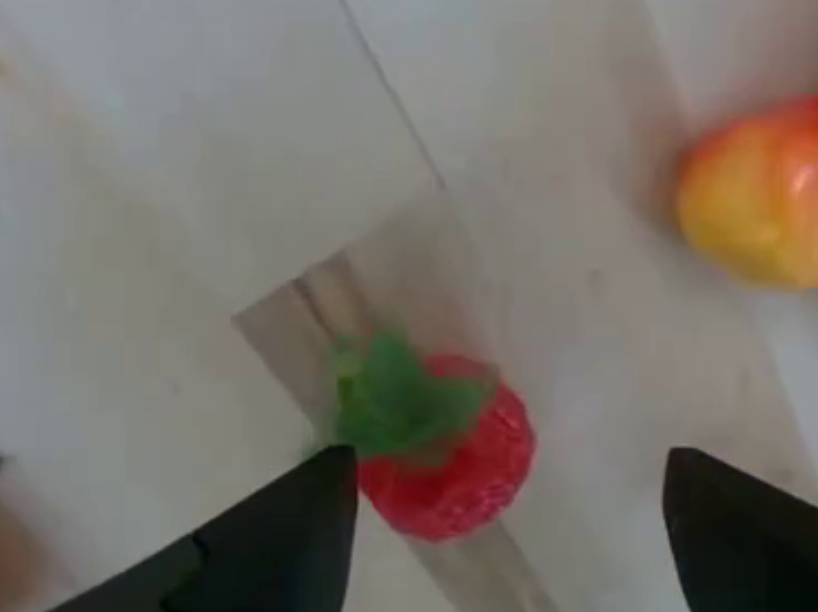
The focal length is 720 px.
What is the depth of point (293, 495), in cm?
8.5
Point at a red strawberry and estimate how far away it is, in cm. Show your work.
Position in the image: (435, 426)
Edges: (340, 416), (526, 474)
Span in the image = sqrt((526 - 340)^2 + (474 - 416)^2) = 195 px
True span ≈ 3.3 cm
Distance from the camera = focal length * true span / span in the image = 720 * 3.3 / 195 = 12.2 cm
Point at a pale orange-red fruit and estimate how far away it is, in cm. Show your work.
Position in the image: (776, 198)
Edges: (765, 114), (789, 288)
Span in the image = sqrt((789 - 765)^2 + (288 - 114)^2) = 176 px
True span ≈ 2.8 cm
Distance from the camera = focal length * true span / span in the image = 720 * 2.8 / 176 = 11.5 cm
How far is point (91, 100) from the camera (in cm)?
10.7
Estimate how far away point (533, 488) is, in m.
0.149
